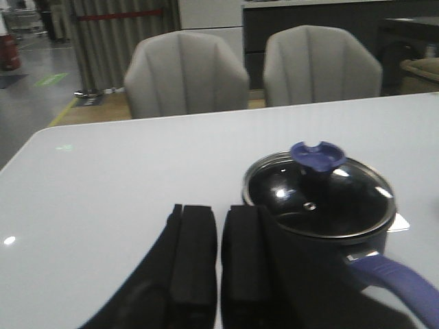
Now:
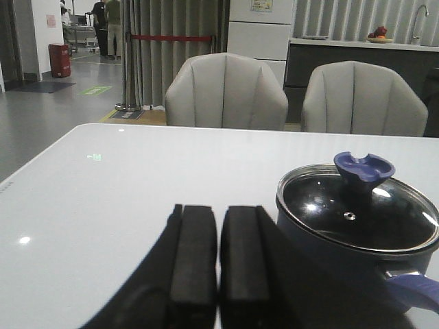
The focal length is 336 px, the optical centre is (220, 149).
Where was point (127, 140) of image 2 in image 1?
[90, 142]
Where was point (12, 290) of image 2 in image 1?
out of view
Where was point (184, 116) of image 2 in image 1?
[147, 101]
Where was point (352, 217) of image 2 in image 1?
[312, 207]
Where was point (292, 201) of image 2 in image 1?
[256, 196]
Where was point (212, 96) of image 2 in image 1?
[172, 78]
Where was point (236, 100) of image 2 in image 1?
[196, 79]
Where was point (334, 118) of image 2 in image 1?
[295, 86]
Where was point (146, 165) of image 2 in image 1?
[113, 168]
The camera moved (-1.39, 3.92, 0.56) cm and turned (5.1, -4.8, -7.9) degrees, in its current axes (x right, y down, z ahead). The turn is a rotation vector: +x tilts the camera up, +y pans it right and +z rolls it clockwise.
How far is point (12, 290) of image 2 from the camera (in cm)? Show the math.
Match in image 1: out of view, so can't triangulate
Depth by eye ~ 34.6 cm
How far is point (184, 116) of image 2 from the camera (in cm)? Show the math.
Match in image 1: (147, 101)
Lens distortion: small
Without the rotation = (147, 101) rotated by (-5.1, 4.8, 7.9) degrees = (182, 124)
Shift in y = 124 - 116 = 8 px, too small to triangulate
Depth by eye ~ 130.2 cm
